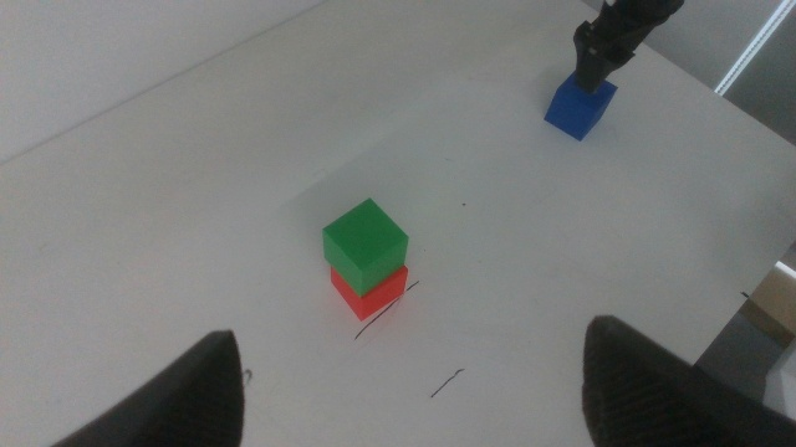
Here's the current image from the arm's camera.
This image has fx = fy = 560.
> How far left or right of the fingertips is the green cube?
A: 1.1 inches left
B: 1.1 inches right
A: 1.1 inches left
> how far ahead of the gripper tips is the green cube along its axis
A: 11.4 inches
B: 23.4 inches
A: 11.4 inches
